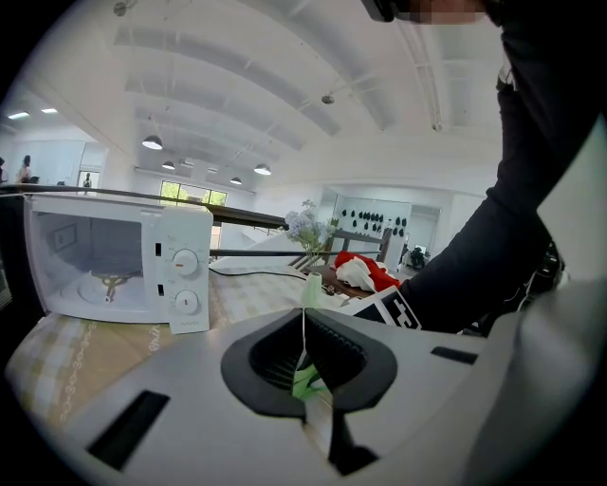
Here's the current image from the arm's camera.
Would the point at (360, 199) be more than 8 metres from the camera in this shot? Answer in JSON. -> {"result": false}
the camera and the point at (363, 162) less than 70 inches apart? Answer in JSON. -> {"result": false}
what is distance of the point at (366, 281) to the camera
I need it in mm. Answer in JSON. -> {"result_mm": 696}
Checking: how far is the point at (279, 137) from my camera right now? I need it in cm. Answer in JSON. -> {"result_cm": 370.6}
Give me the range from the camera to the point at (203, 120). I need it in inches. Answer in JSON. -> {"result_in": 108.7}
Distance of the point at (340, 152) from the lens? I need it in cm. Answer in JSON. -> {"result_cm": 334.1}
